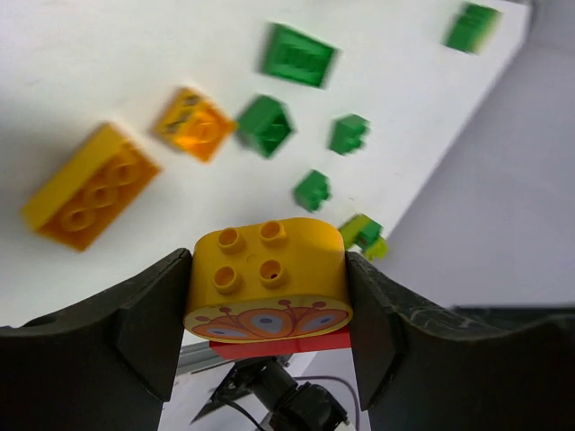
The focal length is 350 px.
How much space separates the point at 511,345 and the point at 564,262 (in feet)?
2.56

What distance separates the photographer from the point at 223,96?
23.0cm

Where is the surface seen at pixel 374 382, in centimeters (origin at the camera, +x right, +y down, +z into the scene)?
(2.6, 4.6, 9.8)

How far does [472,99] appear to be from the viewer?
0.64 m

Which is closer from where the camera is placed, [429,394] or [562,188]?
[429,394]

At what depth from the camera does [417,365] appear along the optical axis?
68mm

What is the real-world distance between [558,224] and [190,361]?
0.69 metres

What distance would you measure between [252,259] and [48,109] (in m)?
0.12

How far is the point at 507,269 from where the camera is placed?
0.68 meters

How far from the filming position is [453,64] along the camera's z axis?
0.48 metres

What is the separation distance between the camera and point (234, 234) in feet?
0.42

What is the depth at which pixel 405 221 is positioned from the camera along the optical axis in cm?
78.1

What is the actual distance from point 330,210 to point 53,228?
33.3 cm

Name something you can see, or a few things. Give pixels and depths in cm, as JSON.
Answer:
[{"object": "stacked lego", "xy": [268, 274], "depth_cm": 11.7}, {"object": "small orange brick", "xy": [198, 126], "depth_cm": 20.5}]

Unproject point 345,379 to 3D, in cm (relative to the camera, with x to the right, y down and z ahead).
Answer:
(14.9, 37.0, 80.9)

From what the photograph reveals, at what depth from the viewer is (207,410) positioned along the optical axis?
0.54m

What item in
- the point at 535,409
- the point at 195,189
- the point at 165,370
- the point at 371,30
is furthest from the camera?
the point at 371,30

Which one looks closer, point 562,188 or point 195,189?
point 195,189
